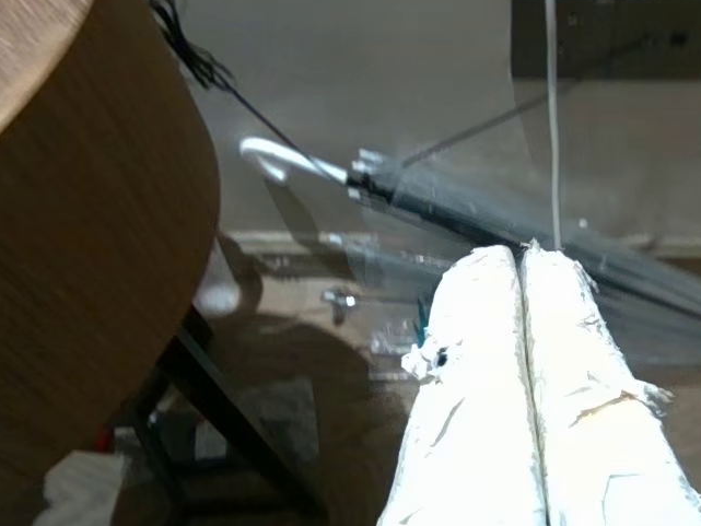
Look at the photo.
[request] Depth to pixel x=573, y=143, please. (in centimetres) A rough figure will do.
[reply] 70
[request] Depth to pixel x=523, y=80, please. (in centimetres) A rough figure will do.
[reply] 65
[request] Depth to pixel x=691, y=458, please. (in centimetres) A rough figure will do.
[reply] 72
